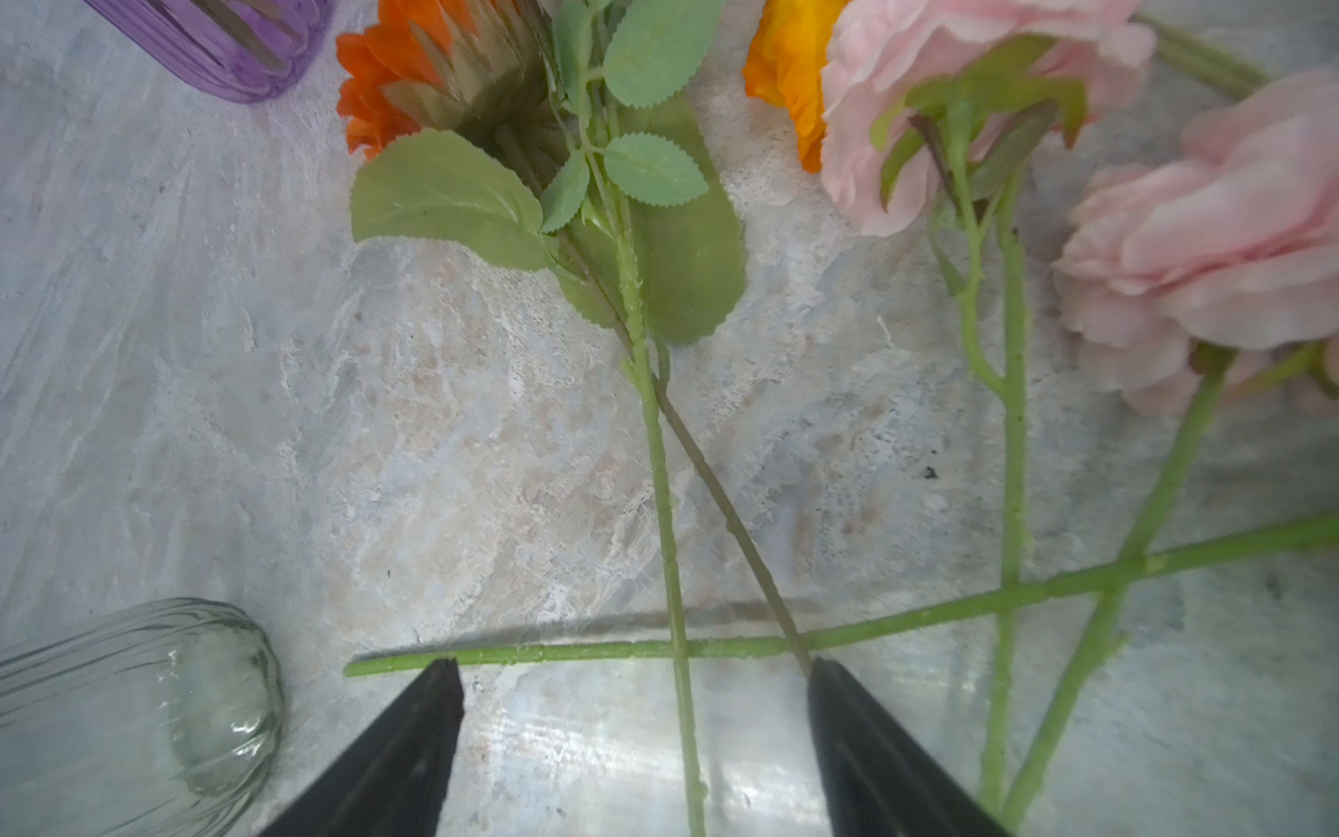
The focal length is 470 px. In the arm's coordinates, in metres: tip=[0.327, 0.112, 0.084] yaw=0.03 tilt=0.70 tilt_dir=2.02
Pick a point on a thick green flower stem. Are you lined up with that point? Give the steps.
Thick green flower stem: at (1099, 635)
Spot straight below the gripper: (697, 605)
Offset right in the picture ≈ 0.111 m
Offset up in the picture ≈ -0.001 m
Picture right, in the arm's axes = (cos(yaw), sin(yaw)) = (cos(0.03), sin(0.03)) = (1.000, 0.030)
Picture up, in the arm's axes = (-sin(yaw), cos(yaw)) = (-0.030, 1.000)
Move = offset right * picture right + offset up * picture up = 0.111 * (1.000, 0.030) + (-0.001) * (-0.030, 1.000) = (0.111, 0.002) m
Target = tip + move = (0.327, 0.112) + (0.111, 0.002) = (0.438, 0.114) m
Distance to move = sqrt(0.111^2 + 0.002^2) = 0.111 m
Lined up (within 0.02 m)? 0.111 >= 0.02, so no
